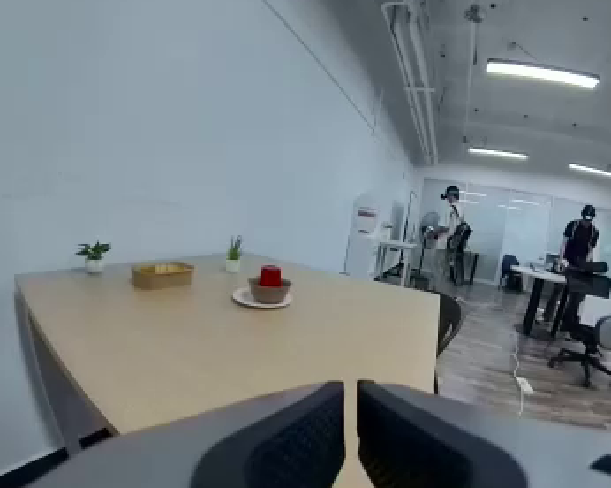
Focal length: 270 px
Input: depth check: the spot at (294, 11) vs the spot at (188, 372), which is farther
Reply in plain English.
Output: It would be the spot at (294, 11).
Input: I'm trying to figure out how much farther back the spot at (481, 280) is than the spot at (142, 108). Any idea? Roughly is fine. Reply in plain English.
Output: The spot at (481, 280) is farther by 3.7 meters.
Input: Guess how far the spot at (380, 142) is from the lens. Roughly is fine. Reply in plain English.
Output: The depth is 3.4 meters.
Input: Please tell me the depth of the spot at (421, 76) as seen from the camera. Roughly is fine. Reply in plain English.
Output: Somewhere near 2.7 meters.
Input: Quick one: depth of the spot at (385, 167)? Roughly is fine. Reply in plain English.
Output: It's about 3.9 meters away.
Input: In three-dimensional space, how far apart are the spot at (188, 372) and the spot at (385, 167)? Roughly is fine. Reply in plain English.
Output: The distance is about 4.0 meters.
